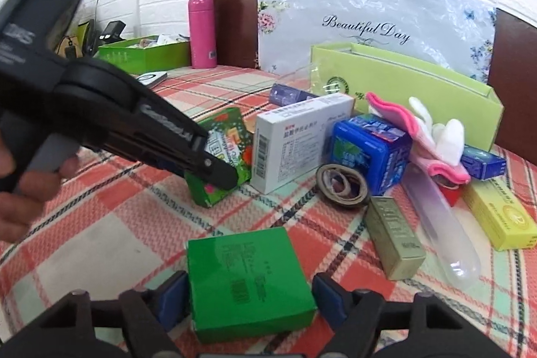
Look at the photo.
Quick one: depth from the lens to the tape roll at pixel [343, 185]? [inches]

around 8.6 in

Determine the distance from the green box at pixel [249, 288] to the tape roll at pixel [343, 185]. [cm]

around 13.3 cm

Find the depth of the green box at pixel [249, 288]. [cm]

around 12.1 cm

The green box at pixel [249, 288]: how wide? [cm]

around 5.2 cm

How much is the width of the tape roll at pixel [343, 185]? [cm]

around 3.0 cm

